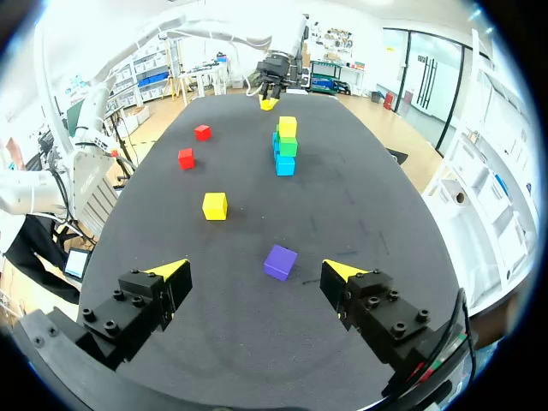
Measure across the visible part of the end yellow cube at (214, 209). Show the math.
Actual size: about 3.9 cm
Edges: (214, 193), (214, 219)
Apparent size = 219 - 193 = 26 px
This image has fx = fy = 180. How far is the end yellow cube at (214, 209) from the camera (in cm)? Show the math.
Depth = focal length * actual size / apparent size = 180 * 3.9 / 26 = 27.0 cm
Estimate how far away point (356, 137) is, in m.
0.450
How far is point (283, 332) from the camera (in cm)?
16.1
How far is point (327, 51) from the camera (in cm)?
290.8
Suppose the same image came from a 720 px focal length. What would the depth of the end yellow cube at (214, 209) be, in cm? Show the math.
Depth = focal length * actual size / apparent size = 720 * 3.9 / 26 = 108.0 cm
